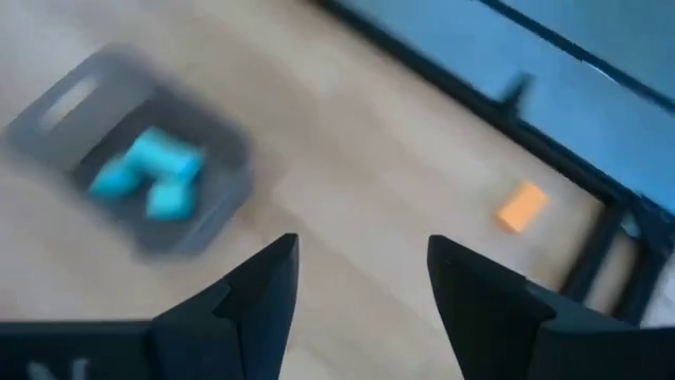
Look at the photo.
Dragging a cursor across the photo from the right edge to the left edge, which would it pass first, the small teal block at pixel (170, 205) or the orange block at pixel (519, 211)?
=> the orange block
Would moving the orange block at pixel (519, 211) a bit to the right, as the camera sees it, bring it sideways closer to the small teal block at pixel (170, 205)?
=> no
